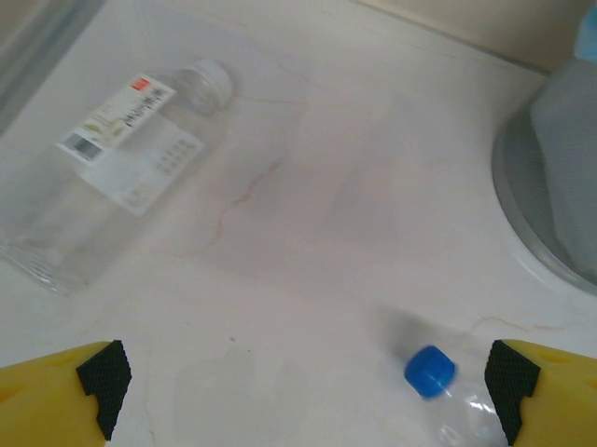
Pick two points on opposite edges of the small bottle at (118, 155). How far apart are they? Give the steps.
Physical size ≈ 19.9 cm
Opposite edges: (16, 266), (205, 61)
Size in the image = √((205 - 16)² + (266 - 61)²) = 279 px
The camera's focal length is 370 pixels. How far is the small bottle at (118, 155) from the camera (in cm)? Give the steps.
Distance from the camera = focal length × physical size / size in the image = 370 × 19.9 / 279 = 26.4 cm
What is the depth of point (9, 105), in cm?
29.1
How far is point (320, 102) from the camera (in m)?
0.34
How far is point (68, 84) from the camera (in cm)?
30.3
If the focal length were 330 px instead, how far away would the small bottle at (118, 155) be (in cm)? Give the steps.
Distance from the camera = focal length × physical size / size in the image = 330 × 19.9 / 279 = 23.5 cm
